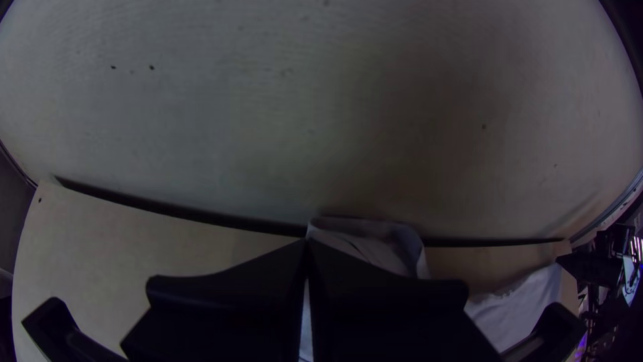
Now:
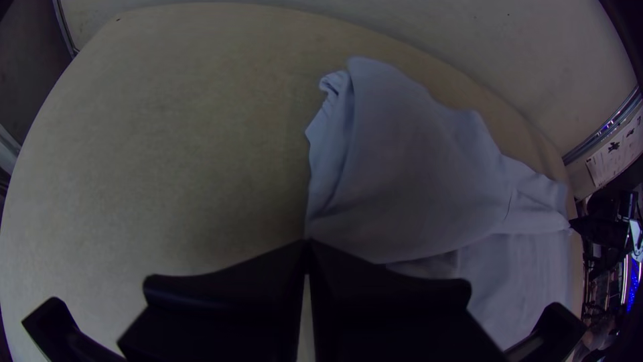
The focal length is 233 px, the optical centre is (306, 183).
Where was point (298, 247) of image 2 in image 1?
on the gripper
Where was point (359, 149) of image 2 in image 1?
out of view
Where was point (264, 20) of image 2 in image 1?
[167, 265]
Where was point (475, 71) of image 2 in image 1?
[484, 232]
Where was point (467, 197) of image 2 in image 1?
out of view
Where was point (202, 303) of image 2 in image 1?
on the gripper
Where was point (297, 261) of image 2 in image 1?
on the gripper
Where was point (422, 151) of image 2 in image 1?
out of view
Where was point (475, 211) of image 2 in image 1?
out of view
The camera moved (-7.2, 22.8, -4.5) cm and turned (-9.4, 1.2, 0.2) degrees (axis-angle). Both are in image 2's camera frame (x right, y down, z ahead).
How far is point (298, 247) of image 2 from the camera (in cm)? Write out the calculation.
In image 1: it moves with the camera, so can't triangulate
Depth by eye ≈ 8.9 cm
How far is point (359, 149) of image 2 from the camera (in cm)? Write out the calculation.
In image 1: out of view, so can't triangulate
Depth by eye ≈ 13.4 cm
